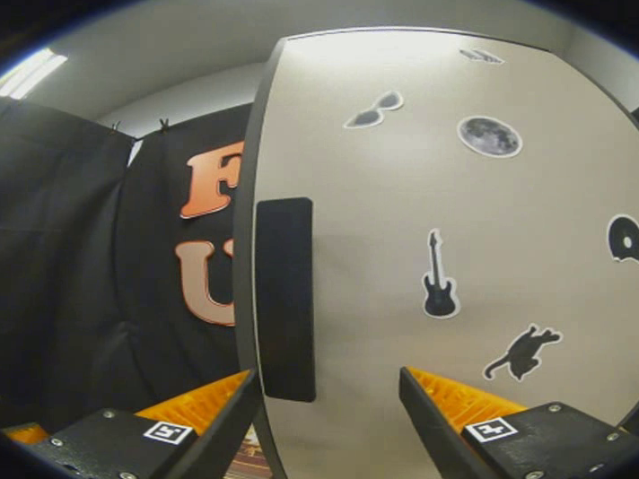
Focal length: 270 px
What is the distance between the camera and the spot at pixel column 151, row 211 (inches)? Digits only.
29.4
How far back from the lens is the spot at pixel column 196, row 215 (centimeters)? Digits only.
77.6
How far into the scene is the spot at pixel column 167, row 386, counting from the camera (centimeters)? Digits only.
57.0
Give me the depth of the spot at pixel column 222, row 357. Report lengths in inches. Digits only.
29.6
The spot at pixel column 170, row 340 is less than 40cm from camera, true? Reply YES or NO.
NO.
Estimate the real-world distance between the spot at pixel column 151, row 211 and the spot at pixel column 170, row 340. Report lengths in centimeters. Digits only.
47.0
